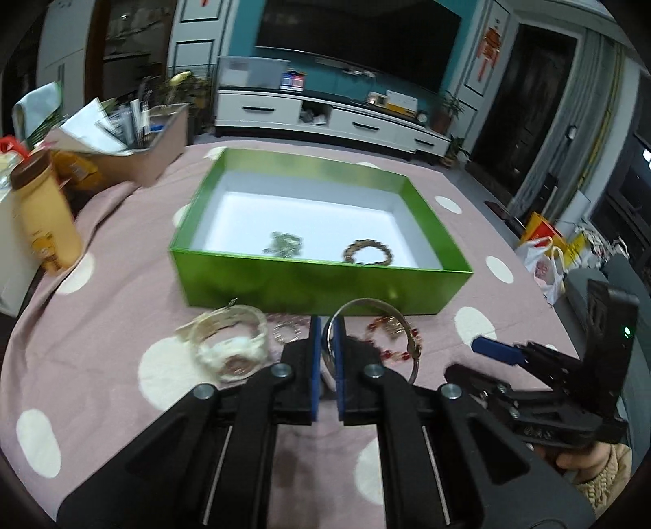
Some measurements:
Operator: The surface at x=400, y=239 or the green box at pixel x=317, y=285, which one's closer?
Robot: the green box at pixel x=317, y=285
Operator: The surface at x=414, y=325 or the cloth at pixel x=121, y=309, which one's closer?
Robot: the cloth at pixel x=121, y=309
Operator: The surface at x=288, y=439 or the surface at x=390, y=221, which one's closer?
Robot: the surface at x=288, y=439
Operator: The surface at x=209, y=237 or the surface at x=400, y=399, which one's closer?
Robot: the surface at x=400, y=399
